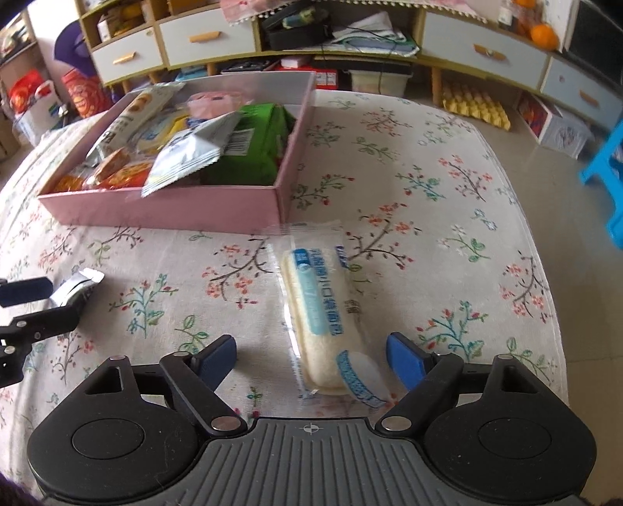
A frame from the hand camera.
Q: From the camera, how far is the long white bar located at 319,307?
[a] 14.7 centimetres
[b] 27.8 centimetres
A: [a]
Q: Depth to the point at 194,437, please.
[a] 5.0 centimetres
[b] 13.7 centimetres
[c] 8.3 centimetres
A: [a]
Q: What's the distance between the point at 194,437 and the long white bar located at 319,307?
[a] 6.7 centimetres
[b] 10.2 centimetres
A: [b]
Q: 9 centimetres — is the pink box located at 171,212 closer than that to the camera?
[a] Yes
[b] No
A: [b]
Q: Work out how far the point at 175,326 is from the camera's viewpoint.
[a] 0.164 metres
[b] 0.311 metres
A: [a]
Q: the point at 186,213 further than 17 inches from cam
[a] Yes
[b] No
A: [b]
